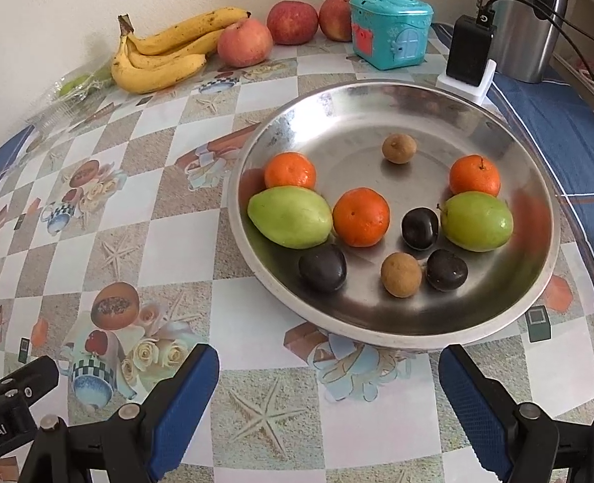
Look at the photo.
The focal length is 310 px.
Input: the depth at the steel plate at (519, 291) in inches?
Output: Approx. 5.6 in
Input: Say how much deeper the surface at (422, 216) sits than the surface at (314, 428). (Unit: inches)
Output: Approx. 1.3 in
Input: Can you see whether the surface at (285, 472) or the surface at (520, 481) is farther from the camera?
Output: The surface at (285, 472)
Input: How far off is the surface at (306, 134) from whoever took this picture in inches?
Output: Approx. 9.9 in
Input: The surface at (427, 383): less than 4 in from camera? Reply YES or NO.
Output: NO
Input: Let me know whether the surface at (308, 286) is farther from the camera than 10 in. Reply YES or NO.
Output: NO
